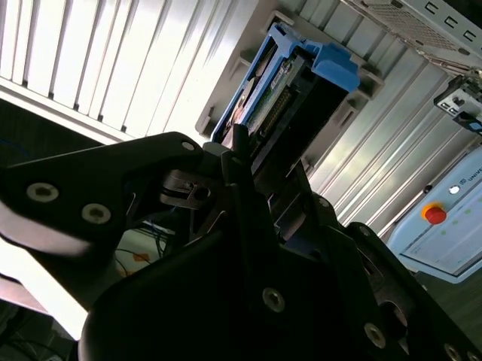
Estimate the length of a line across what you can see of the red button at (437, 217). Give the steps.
Physical size ≈ 3.1 cm
Endpoints: (429, 209), (442, 222)
Apparent size = √((442 − 429)² + (222 − 209)²) = 18 px
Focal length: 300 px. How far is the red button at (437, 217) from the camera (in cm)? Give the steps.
Depth = focal length × physical size / apparent size = 300 × 3.1 / 18 = 51.7 cm
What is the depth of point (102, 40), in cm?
42.2
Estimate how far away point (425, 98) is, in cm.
45.0
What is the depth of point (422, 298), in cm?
9.6
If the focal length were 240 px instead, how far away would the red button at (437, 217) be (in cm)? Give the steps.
Depth = focal length × physical size / apparent size = 240 × 3.1 / 18 = 41.3 cm
